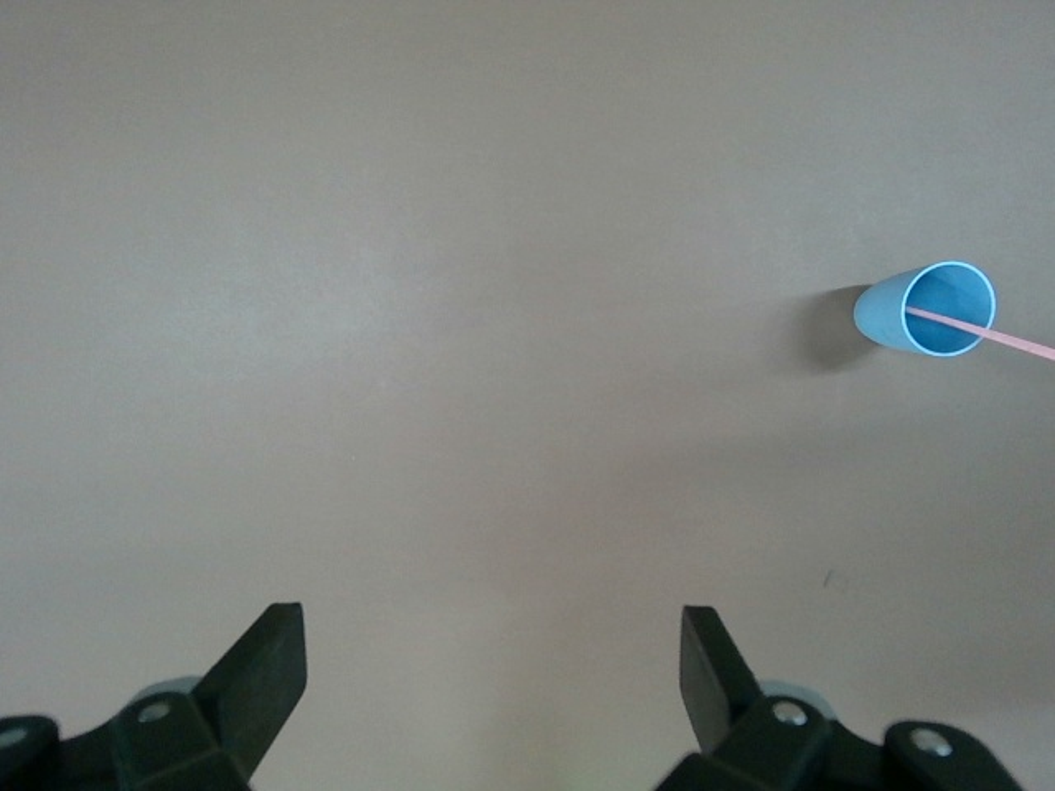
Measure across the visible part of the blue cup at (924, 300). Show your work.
Actual size: about 7.5 cm
Opposite edges: (924, 267), (924, 353)
Size in the image = 353 - 267 = 86 px
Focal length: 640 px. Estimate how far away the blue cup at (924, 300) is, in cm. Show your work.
Distance from the camera = focal length * actual size / size in the image = 640 * 7.5 / 86 = 55.8 cm
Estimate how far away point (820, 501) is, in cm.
64.8
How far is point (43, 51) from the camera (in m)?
0.590
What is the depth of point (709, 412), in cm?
63.6
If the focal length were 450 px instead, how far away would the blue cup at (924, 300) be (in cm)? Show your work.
Distance from the camera = focal length * actual size / size in the image = 450 * 7.5 / 86 = 39.2 cm
